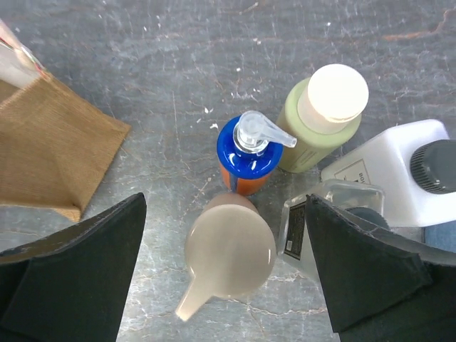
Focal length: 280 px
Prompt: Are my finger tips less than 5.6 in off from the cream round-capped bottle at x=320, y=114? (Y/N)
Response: Y

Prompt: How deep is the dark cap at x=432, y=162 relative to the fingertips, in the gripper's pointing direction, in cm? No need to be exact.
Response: 4

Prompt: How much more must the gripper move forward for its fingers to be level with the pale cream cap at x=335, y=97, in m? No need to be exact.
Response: 0.10

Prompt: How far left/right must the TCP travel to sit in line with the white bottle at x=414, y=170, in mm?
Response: 129 to the right

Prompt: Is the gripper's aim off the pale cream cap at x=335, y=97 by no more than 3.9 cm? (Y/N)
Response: N

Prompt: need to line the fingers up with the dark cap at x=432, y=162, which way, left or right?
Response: right

